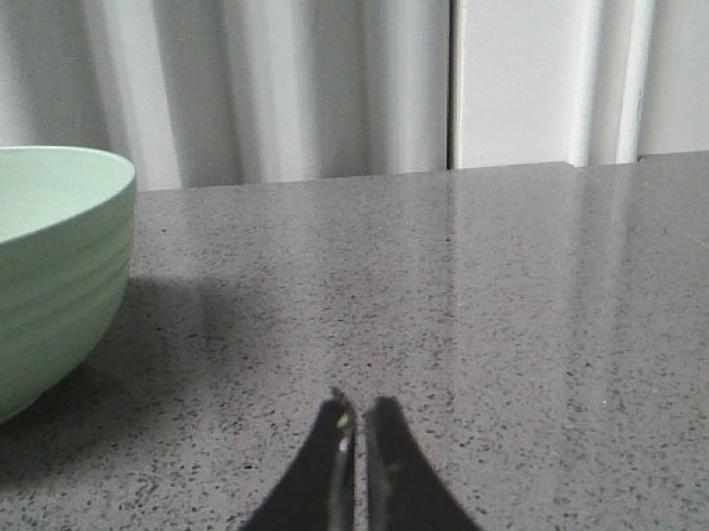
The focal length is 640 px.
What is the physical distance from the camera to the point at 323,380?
0.30 m

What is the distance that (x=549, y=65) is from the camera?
0.61 m

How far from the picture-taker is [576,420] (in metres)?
0.26

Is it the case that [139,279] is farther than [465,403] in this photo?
Yes

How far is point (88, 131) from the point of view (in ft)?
2.08

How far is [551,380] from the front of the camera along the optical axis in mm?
291

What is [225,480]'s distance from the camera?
9.43 inches

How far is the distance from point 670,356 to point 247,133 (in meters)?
0.47

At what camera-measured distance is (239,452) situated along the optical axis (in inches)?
10.02

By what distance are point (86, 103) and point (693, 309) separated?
553 millimetres

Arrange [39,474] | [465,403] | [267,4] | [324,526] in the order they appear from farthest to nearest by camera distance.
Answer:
1. [267,4]
2. [465,403]
3. [39,474]
4. [324,526]

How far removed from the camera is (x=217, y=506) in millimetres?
228

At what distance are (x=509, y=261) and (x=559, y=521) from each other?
0.23 m

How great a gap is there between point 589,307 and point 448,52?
349 millimetres

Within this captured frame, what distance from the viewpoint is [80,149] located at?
341 mm

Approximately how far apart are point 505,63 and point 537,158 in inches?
3.97

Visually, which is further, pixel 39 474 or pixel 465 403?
pixel 465 403

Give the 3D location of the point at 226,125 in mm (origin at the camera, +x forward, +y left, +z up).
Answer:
(645, 129, 140)

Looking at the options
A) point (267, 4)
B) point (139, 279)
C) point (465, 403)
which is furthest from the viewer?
point (267, 4)

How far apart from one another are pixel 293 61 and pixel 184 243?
22.3 cm

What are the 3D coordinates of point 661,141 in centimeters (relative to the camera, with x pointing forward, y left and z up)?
(65.3, -31.1, 12.6)

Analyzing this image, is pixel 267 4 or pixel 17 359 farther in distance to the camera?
pixel 267 4

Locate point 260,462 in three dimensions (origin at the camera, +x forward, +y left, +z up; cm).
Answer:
(24.8, 3.6, -7.6)
